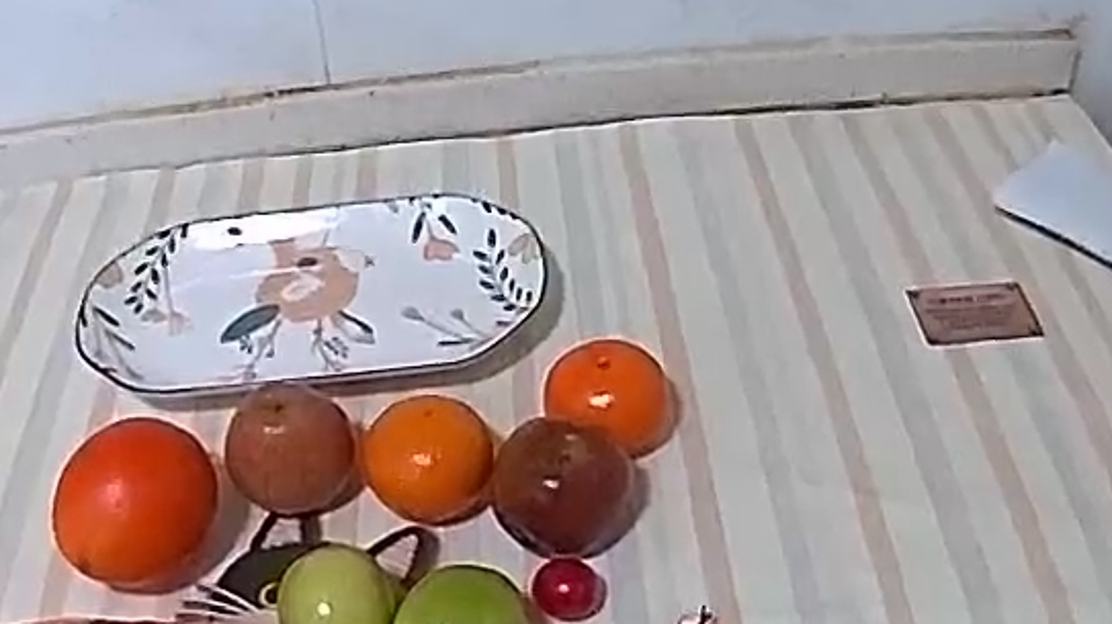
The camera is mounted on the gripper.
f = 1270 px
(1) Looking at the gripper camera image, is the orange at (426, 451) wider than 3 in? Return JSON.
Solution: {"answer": false}
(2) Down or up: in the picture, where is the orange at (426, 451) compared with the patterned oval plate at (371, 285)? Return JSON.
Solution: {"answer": "down"}
